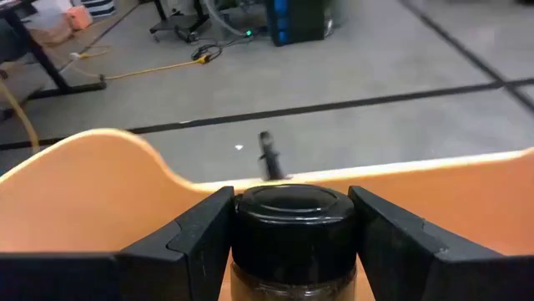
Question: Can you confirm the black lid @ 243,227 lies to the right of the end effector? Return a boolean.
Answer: False

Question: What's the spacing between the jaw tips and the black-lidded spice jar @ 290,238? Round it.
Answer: 3 centimeters.

